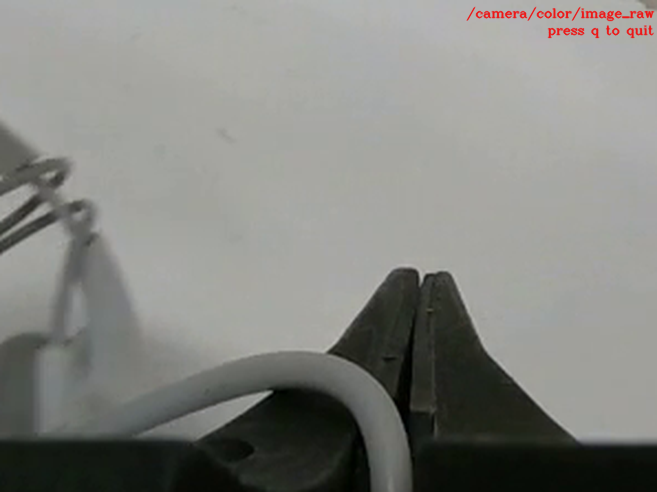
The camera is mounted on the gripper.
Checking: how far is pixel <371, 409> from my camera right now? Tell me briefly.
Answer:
Roughly 9 cm from the viewpoint.
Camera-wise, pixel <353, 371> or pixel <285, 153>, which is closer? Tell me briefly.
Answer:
The closer one is pixel <353, 371>.
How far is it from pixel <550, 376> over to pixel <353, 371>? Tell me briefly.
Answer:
About 40 cm, straight-line.
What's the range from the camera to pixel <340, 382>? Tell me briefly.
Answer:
I'd say 9 cm.
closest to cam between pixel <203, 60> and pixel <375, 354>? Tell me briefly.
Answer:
Pixel <375, 354> is closer.
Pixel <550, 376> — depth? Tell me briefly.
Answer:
About 48 cm from the camera.
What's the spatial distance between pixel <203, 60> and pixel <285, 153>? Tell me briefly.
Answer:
About 7 cm apart.
